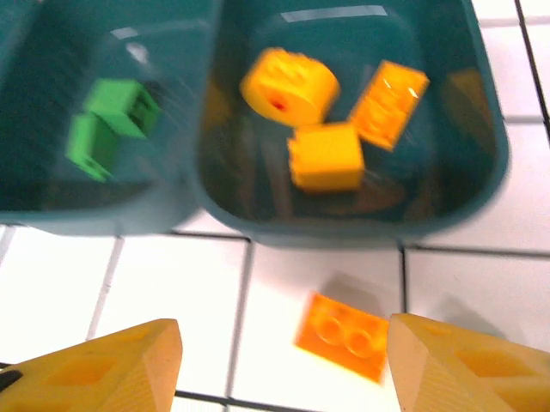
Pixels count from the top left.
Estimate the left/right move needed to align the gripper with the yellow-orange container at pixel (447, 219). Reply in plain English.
From here, 7.6 centimeters right.

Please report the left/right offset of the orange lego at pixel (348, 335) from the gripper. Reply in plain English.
About 3.7 centimeters right, I think.

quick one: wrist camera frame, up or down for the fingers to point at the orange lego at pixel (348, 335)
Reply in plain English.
It has to go down to point at the orange lego at pixel (348, 335).

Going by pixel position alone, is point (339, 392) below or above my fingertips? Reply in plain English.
In the camera image, point (339, 392) is below the fingertips.

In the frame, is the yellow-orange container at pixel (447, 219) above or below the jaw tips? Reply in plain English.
The yellow-orange container at pixel (447, 219) appears above the jaw tips in the frame.

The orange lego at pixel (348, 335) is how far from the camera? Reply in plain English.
Looks like 17.9 centimeters.

